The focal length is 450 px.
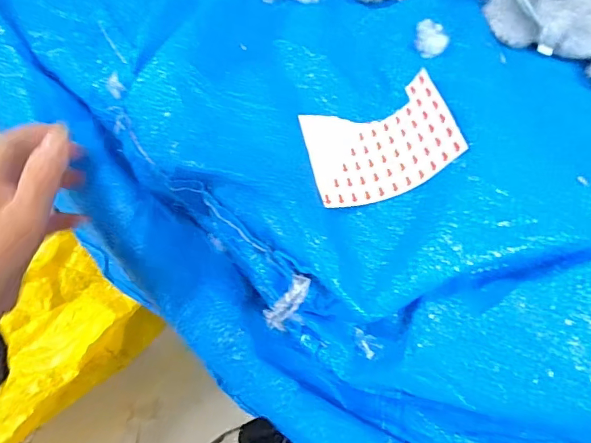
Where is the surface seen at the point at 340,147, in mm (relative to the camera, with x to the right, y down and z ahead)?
(31, -52, 317)

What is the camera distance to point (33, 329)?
0.606 meters

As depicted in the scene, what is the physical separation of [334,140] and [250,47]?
0.111m

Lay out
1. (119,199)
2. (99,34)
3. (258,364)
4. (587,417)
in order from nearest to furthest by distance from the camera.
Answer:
(587,417) < (258,364) < (119,199) < (99,34)

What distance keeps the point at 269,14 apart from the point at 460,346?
29.5 cm

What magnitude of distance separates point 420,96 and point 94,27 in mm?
276

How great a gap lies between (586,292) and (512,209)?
5.3 cm

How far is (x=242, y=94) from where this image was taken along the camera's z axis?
32.7 centimetres

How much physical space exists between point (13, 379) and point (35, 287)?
0.411ft

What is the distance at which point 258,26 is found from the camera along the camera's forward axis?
0.369 metres

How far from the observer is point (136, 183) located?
0.332 metres

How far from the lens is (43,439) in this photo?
2.303 feet

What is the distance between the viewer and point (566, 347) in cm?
23.3

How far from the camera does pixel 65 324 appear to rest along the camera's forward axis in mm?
606

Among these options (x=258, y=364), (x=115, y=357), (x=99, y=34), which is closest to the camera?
(x=258, y=364)

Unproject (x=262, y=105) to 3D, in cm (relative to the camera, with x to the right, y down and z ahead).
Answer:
(-2.4, -8.5, 32.7)

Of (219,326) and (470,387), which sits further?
(219,326)

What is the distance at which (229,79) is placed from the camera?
0.331 metres

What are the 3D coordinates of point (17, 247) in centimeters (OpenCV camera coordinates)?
(-15.4, 1.5, 24.1)

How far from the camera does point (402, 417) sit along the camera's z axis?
1.009 ft

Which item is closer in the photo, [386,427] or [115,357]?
[386,427]

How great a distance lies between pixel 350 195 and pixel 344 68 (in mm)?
116
